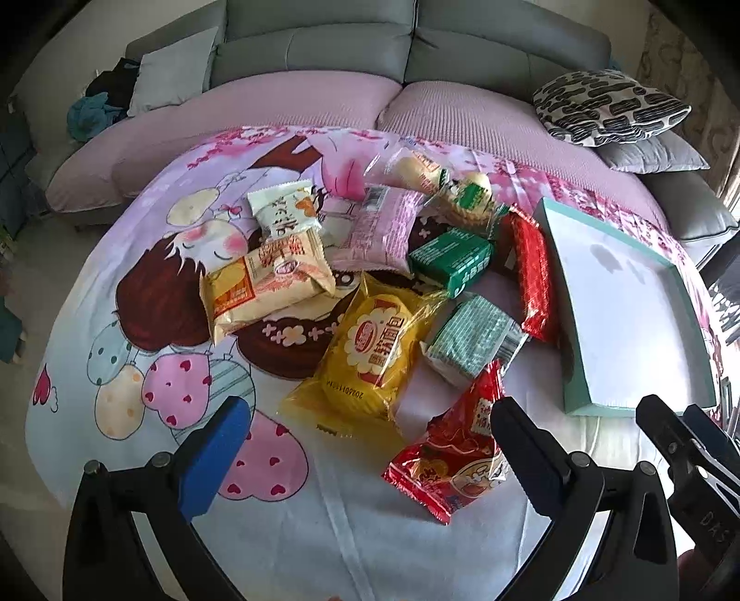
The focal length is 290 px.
is the spot at pixel (181, 344) behind the spot at pixel (533, 493) depth-wise Yep.
How far does the spot at pixel (595, 222) lie from the point of view of this shot? 250 millimeters.
How far back from the lens is the spot at pixel (237, 495)? 136 millimeters.
Work out how far the spot at pixel (144, 426) is from the camera's viewpoint. 148 millimeters.
